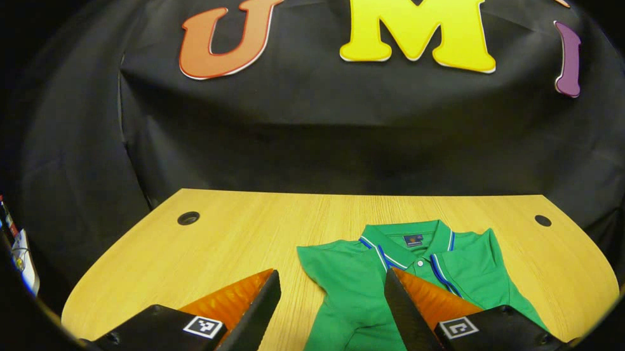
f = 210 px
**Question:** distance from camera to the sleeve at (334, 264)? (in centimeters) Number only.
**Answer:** 25.7

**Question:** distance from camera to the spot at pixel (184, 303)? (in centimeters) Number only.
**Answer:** 19.6

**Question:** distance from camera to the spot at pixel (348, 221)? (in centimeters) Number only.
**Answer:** 36.4

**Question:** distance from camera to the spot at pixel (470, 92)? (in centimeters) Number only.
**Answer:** 30.3

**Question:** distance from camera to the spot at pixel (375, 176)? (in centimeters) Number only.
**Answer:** 42.4

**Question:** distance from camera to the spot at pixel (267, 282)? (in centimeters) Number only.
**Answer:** 11.2

